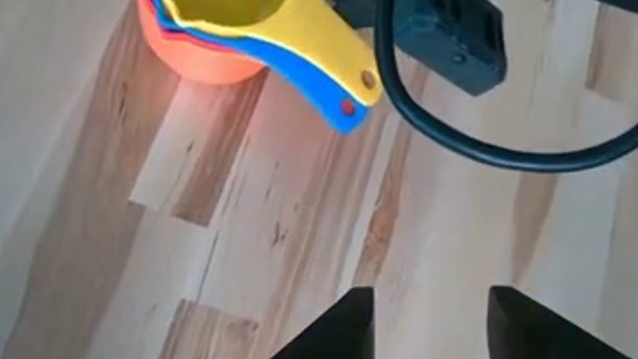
(1) Tell me the distance from the camera to the spot at pixel x=218, y=11.
Solution: About 0.335 m from the camera.
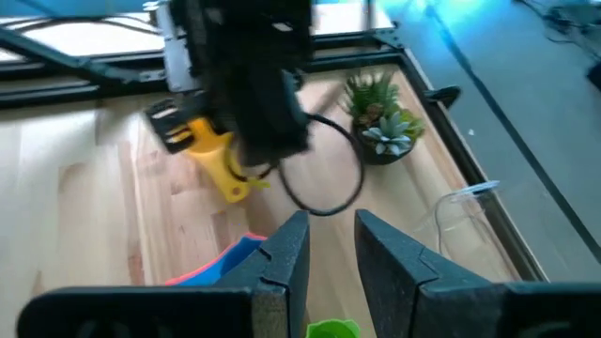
(2) Tell me the distance from the camera to the spot at pixel x=143, y=281.
Solution: About 0.357 m from the camera.
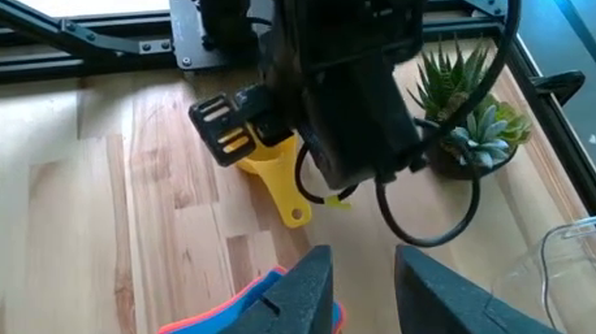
(3) Tell me the distance from the camera to the spot at pixel x=396, y=70.
Solution: About 0.544 m from the camera.
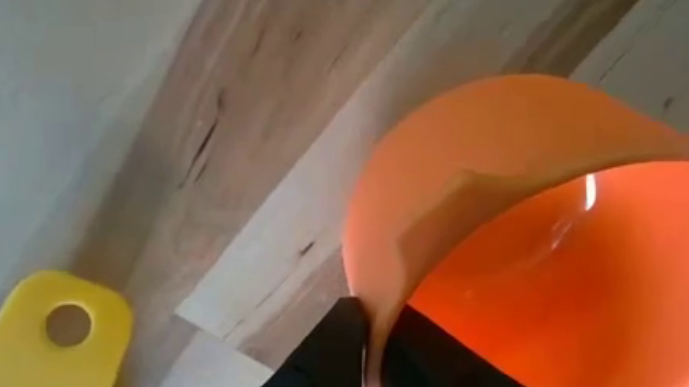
(4) Tell me the distance from the camera to the spot at pixel x=225, y=316.
Solution: About 0.155 m from the camera.
